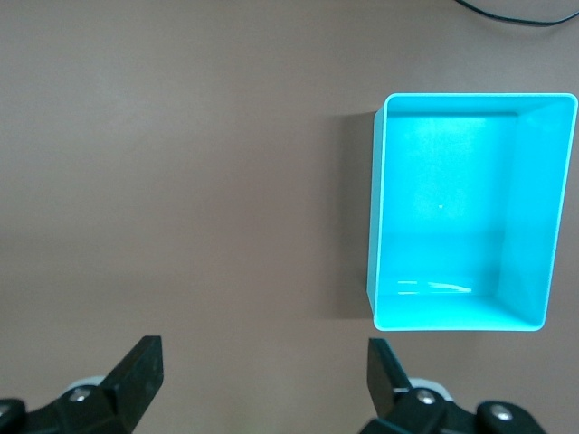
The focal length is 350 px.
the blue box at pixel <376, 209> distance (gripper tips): 14.3 in
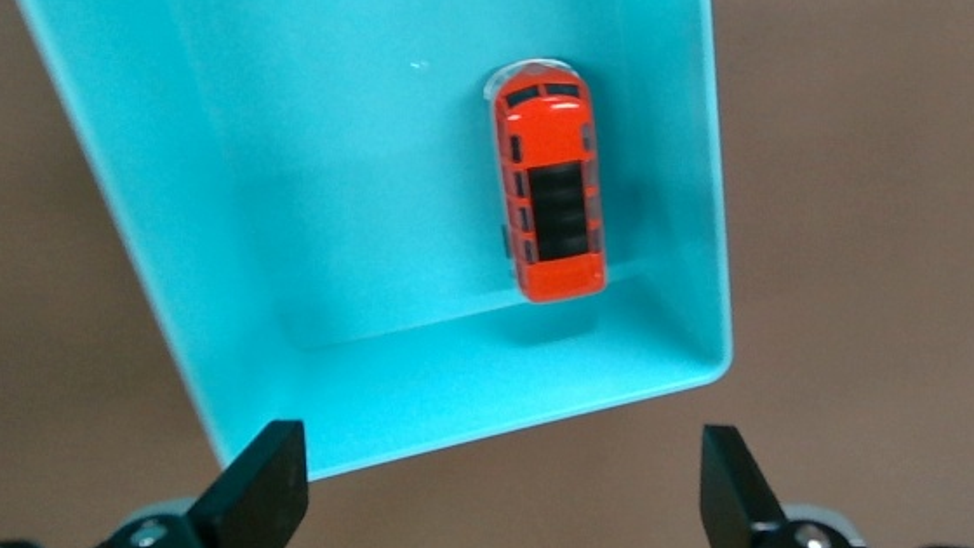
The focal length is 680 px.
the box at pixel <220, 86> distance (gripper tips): 10.2 in
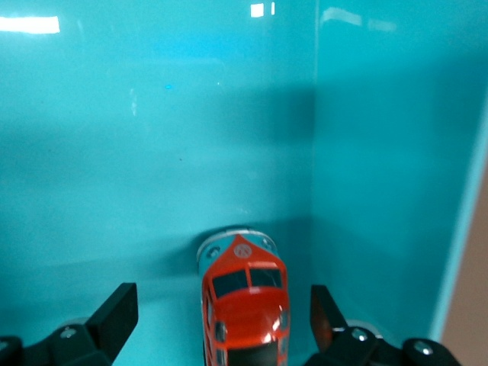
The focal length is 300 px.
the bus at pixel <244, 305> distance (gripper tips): 0.7 in
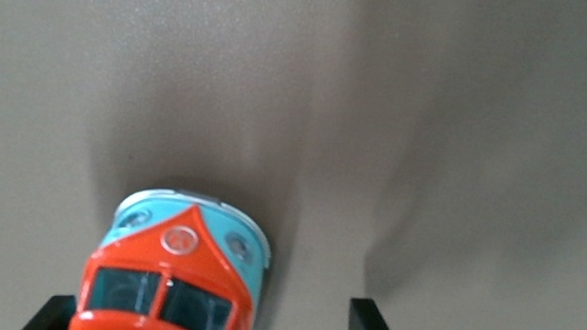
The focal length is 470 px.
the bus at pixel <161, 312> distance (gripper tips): 2.1 in
